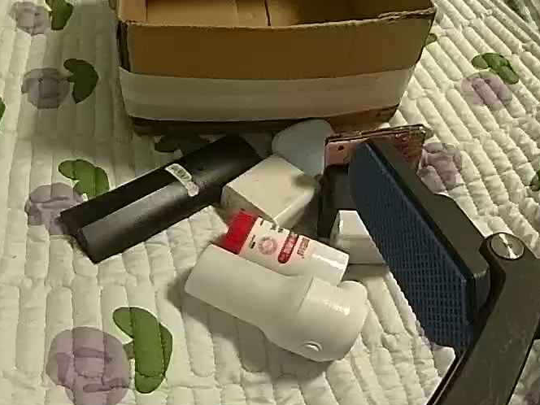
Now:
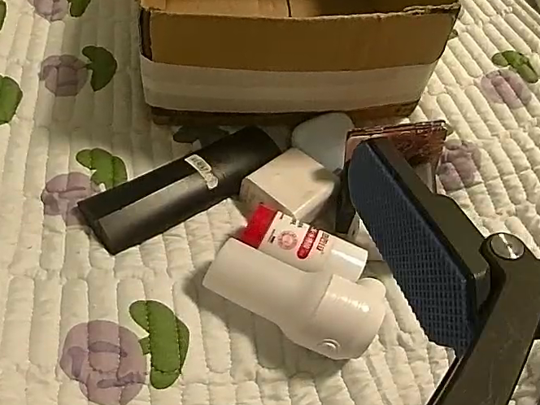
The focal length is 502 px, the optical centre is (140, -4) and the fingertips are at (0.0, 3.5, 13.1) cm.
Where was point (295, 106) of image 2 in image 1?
[275, 114]
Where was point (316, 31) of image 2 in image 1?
[293, 39]
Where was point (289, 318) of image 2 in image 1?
[271, 321]
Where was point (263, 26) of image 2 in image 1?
[241, 35]
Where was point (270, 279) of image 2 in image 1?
[251, 283]
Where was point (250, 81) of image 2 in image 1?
[230, 90]
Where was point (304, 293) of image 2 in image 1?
[285, 297]
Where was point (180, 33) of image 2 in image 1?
[158, 45]
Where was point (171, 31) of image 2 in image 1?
[149, 43]
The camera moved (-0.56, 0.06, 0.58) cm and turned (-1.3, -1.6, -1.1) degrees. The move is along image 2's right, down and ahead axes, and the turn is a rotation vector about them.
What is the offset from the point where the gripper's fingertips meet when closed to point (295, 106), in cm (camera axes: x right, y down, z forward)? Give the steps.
Match in image 1: (275, 114)
Lens distortion: small
Without the rotation = (275, 114) rotated by (1.3, 1.6, 1.1) degrees = (287, 106)
Shift in x = 287 − 295 = -8 px, too small to triangulate
Estimated depth ≈ 32.9 cm
Right of the camera ≈ 10.7 cm
Down from the camera ≈ 7.6 cm
From the fingertips = (right, down, depth) − fingertips = (10.7, 7.6, 32.9) − (0.0, 3.5, 13.1) = (10.7, 4.1, 19.8) cm
Would closing now pinch that exact spot? no
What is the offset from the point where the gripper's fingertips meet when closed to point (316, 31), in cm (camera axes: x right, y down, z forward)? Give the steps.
Match in image 1: (293, 39)
Lens distortion: too large to triangulate
Estimated depth ≈ 28.6 cm
Right of the camera ≈ 10.5 cm
Down from the camera ≈ 2.1 cm
From the fingertips = (right, down, depth) − fingertips = (10.5, 2.1, 28.6) − (0.0, 3.5, 13.1) = (10.5, -1.4, 15.5) cm
Would closing now pinch that exact spot? no
